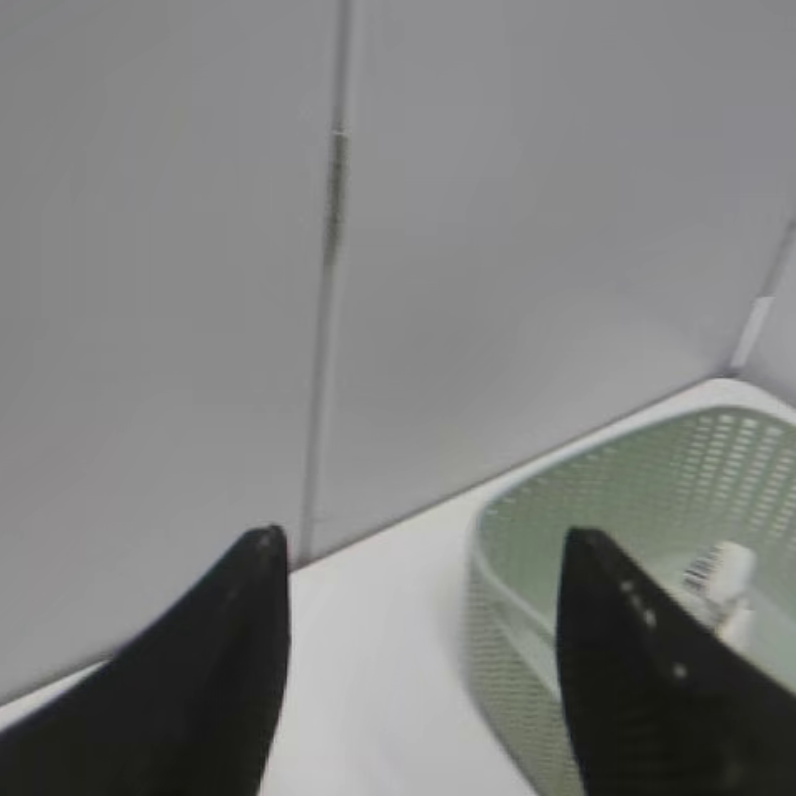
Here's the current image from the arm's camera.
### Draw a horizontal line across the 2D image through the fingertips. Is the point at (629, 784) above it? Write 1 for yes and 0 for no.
0

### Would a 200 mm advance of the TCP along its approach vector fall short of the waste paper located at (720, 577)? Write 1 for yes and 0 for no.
1

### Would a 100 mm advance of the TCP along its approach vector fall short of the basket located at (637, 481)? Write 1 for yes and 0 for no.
1

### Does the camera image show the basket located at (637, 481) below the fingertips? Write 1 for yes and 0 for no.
0

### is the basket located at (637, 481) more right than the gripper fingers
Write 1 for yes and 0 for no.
1

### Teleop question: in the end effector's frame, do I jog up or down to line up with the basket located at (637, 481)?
down

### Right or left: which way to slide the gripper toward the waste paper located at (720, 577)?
right

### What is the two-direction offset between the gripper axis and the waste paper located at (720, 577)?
154 mm right, then 171 mm down

